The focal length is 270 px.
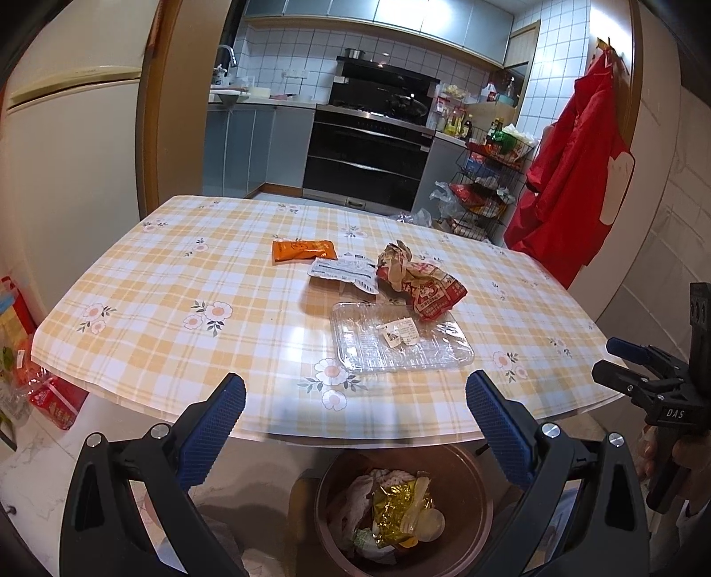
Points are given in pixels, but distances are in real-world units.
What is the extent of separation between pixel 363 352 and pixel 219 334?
18.2 centimetres

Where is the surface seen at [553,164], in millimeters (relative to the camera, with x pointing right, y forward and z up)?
(699, 687, 456)

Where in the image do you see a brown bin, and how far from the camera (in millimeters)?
[480,501], 292 millimeters

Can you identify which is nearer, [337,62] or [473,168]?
[473,168]

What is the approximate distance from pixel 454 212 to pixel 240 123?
1.412 meters

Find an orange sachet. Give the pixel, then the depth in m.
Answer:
[303, 250], 0.473 m

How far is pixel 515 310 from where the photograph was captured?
1.651 ft

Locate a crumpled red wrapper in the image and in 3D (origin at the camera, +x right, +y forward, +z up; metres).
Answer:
(422,279), at (0.100, 0.388, 0.023)

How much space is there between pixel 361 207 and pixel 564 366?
1985 millimetres

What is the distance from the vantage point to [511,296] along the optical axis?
547 mm

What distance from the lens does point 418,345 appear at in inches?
14.42

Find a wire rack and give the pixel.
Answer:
(484, 187)

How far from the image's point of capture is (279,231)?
0.549m

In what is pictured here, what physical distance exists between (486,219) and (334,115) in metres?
1.304

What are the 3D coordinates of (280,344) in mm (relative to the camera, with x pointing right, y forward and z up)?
(-88, 319, -60)

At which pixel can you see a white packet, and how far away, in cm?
(344, 273), 41.2 cm

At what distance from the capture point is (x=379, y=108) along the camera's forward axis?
1.970 metres

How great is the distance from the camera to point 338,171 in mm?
1992

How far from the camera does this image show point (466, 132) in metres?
1.744

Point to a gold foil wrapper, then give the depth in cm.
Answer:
(400, 506), 33.8 cm

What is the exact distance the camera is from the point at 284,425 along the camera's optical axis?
24.0 centimetres

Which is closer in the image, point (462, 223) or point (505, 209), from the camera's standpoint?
point (505, 209)

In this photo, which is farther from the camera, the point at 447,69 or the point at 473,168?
the point at 447,69
